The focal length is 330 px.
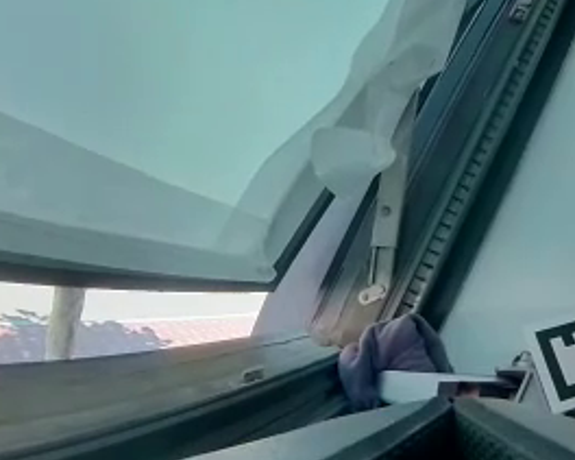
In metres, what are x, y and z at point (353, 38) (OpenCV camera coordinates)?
(0.055, -0.202, 0.322)

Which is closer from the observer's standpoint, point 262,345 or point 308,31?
point 308,31

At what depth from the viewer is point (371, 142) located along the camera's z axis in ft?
1.088

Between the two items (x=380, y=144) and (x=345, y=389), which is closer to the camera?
(x=345, y=389)

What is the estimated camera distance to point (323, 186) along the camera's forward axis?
381mm

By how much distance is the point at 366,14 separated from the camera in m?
0.312

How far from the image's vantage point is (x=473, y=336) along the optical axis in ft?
1.036

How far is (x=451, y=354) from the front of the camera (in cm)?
32.8

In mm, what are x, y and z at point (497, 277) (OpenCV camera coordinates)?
(226, 56, 310)

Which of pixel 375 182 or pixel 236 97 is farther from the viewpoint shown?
pixel 375 182

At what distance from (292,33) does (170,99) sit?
11.9 centimetres

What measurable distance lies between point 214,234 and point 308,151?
0.132 metres

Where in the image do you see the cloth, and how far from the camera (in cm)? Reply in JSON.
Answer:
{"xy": [386, 354], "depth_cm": 25.7}

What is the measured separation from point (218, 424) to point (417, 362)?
160 millimetres

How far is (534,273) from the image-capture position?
0.284 meters

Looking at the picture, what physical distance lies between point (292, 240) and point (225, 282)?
0.090 meters

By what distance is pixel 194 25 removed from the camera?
9.43 inches

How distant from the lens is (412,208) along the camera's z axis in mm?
342
